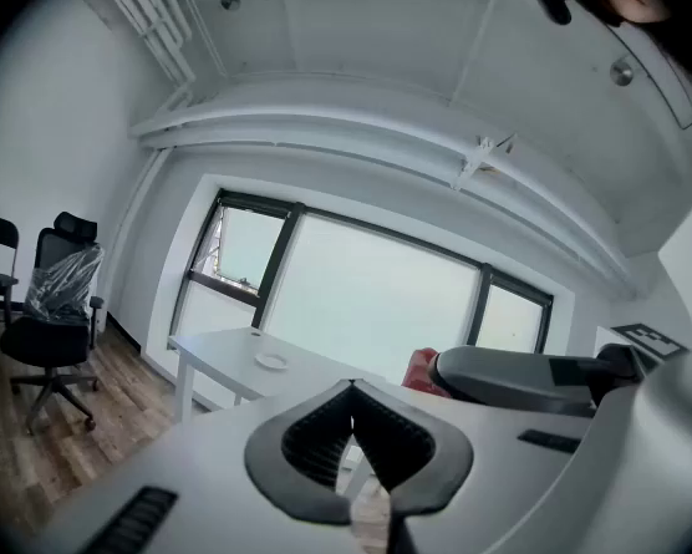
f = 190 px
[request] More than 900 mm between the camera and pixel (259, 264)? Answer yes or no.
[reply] Yes
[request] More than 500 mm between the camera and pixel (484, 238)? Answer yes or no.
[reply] Yes
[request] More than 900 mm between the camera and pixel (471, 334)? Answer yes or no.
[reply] Yes
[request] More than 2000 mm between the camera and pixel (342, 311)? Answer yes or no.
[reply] No
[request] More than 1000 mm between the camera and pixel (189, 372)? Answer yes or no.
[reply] No
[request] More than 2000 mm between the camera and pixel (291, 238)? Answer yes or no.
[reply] No
